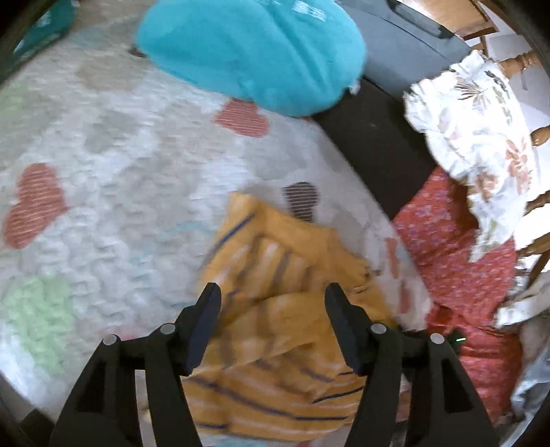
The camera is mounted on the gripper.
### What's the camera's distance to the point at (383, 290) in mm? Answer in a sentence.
The depth is 412mm.

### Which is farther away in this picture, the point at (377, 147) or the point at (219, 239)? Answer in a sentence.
That would be the point at (377, 147).

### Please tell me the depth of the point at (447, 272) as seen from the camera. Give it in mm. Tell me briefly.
Close to 506mm.

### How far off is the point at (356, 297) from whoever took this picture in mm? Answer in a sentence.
I'd estimate 318mm.

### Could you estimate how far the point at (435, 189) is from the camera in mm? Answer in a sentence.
It's 392mm away.

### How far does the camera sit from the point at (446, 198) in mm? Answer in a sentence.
I'd estimate 386mm.

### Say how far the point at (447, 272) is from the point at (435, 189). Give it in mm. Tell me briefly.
~315mm

